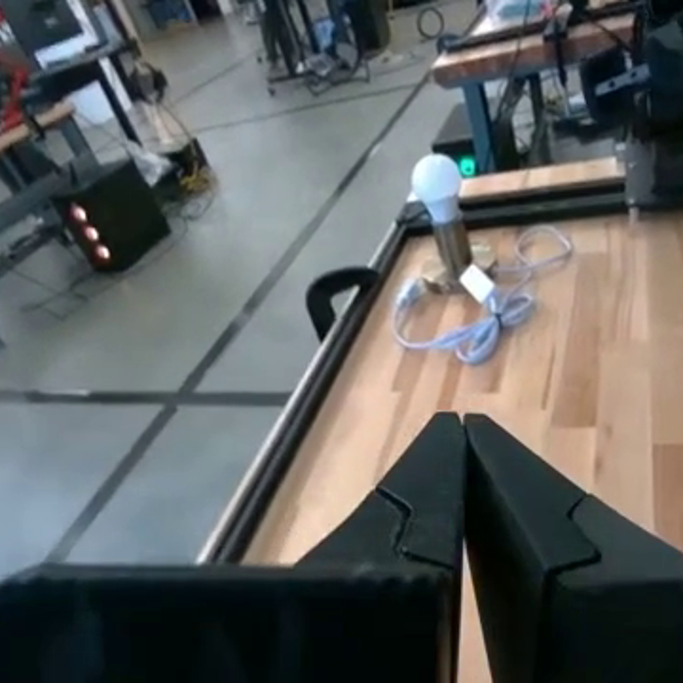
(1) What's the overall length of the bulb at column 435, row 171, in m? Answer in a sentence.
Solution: From one end to the other, the bulb at column 435, row 171 is roughly 0.078 m.
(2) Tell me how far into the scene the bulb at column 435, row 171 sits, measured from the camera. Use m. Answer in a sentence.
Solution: The range from the camera to the bulb at column 435, row 171 is 0.701 m.
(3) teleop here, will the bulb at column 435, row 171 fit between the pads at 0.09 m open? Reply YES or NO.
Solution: YES
